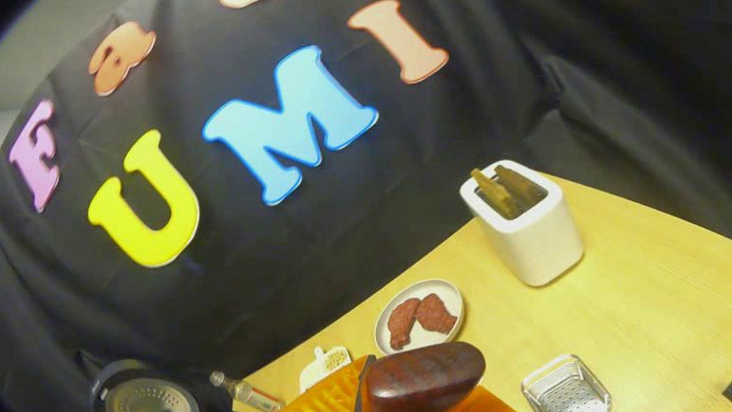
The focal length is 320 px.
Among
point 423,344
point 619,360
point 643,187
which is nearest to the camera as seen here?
point 619,360

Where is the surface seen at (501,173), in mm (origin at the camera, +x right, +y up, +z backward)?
(228, 66, -487)

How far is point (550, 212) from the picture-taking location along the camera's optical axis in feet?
1.224

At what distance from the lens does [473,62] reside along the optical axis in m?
0.796

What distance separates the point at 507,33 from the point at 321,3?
576 millimetres

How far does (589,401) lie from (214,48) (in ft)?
3.595

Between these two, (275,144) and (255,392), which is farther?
(275,144)

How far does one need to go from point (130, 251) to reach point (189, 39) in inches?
26.75

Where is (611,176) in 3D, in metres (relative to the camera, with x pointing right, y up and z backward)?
(0.766, 0.127, -0.748)

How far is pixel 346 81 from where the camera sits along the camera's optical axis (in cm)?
74.3

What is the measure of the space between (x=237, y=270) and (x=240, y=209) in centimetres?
18.6

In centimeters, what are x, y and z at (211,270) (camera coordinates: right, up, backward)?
(-42.4, -18.6, -74.8)

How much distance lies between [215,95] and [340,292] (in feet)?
2.259

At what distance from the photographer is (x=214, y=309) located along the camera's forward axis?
29.97 inches

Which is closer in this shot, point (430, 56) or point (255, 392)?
point (255, 392)

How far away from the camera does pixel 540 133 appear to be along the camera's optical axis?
861 millimetres

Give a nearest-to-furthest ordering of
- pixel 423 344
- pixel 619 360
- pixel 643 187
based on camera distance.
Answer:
pixel 619 360 < pixel 423 344 < pixel 643 187

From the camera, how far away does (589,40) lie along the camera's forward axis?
21.96 inches

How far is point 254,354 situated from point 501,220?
0.832m

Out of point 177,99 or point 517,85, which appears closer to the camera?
point 177,99

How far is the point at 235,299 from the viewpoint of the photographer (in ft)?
2.536

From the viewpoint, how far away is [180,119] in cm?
67.3

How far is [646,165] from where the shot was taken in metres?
0.599
